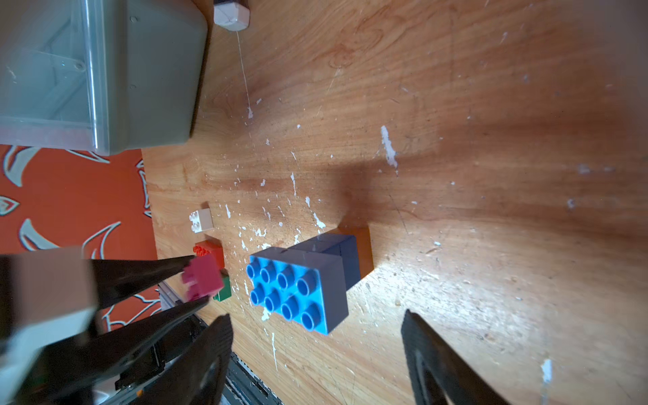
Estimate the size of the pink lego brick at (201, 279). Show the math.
Physical size ≈ 3.2 cm
Opposite edges: (196, 257), (206, 295)
Size in the image = sqrt((206 - 196)^2 + (295 - 257)^2) = 39 px
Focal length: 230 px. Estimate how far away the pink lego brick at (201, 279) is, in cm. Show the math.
Depth = focal length * physical size / size in the image = 230 * 3.2 / 39 = 18.9 cm
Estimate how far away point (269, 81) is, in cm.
23.4
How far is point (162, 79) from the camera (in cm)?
29.2
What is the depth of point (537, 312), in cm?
11.6
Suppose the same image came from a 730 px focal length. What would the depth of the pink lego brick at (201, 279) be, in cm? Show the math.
Depth = focal length * physical size / size in the image = 730 * 3.2 / 39 = 59.9 cm
